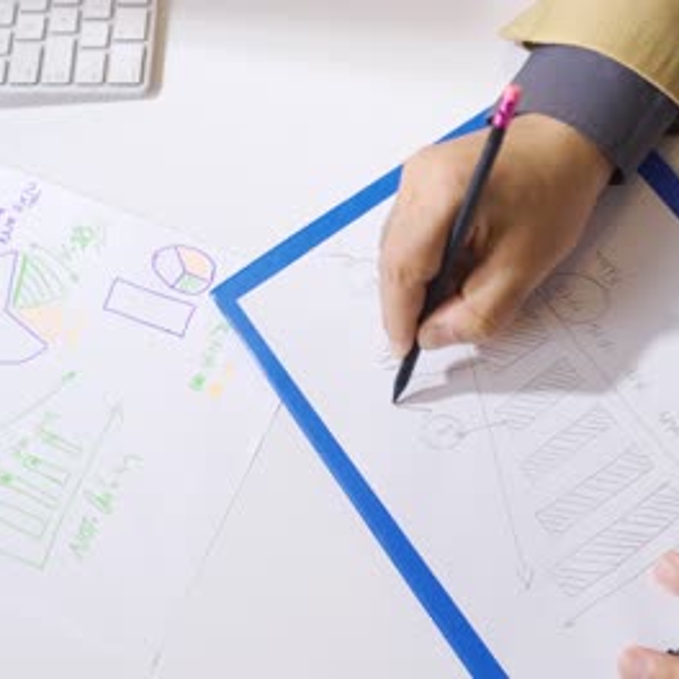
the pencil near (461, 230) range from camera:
81cm
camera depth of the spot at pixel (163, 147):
89cm
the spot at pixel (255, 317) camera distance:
85cm
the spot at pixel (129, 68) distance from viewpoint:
90cm
